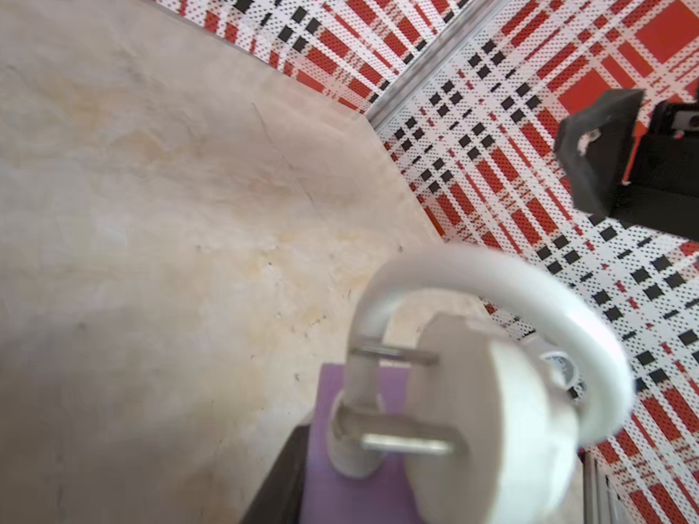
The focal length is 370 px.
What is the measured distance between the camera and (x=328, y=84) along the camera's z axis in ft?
2.238

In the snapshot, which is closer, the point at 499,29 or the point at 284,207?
the point at 284,207

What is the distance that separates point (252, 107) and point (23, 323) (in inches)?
12.55

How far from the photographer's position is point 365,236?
461mm

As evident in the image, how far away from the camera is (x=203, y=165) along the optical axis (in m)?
0.314

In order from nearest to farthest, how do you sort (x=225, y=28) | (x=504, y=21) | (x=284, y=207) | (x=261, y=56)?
(x=284, y=207) → (x=225, y=28) → (x=261, y=56) → (x=504, y=21)

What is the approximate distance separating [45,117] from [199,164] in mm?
98

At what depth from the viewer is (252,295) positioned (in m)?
0.277

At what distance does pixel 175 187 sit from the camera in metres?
0.278

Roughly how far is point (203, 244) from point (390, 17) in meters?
0.552

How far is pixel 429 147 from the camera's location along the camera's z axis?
30.16 inches

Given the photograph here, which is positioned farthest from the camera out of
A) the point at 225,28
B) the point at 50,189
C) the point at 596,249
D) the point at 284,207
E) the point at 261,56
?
the point at 596,249

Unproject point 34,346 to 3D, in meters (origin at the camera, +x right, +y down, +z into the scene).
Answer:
(-0.135, 0.034, 0.172)

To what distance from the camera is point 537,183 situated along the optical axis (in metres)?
0.658

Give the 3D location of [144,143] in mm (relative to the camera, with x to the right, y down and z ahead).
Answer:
(-150, -82, 278)

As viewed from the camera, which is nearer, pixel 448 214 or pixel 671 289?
pixel 671 289

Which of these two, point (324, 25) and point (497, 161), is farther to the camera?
point (497, 161)

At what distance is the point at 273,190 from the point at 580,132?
27.5 cm

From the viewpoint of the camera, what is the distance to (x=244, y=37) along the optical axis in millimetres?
532

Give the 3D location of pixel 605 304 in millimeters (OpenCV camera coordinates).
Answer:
(448, 69, 617)

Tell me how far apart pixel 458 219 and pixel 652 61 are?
40.1 centimetres

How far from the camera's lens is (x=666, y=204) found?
188 millimetres

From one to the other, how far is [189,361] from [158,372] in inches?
0.70
